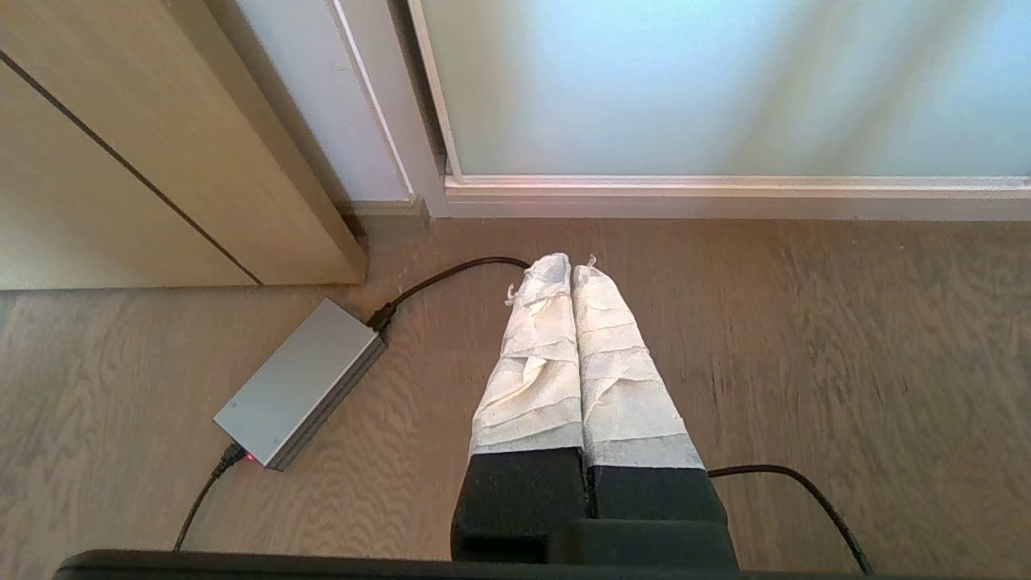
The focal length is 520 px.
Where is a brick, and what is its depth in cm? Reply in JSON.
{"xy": [303, 382], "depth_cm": 69.9}
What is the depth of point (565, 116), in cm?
67.6
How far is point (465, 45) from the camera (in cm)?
57.6
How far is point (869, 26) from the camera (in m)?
0.538
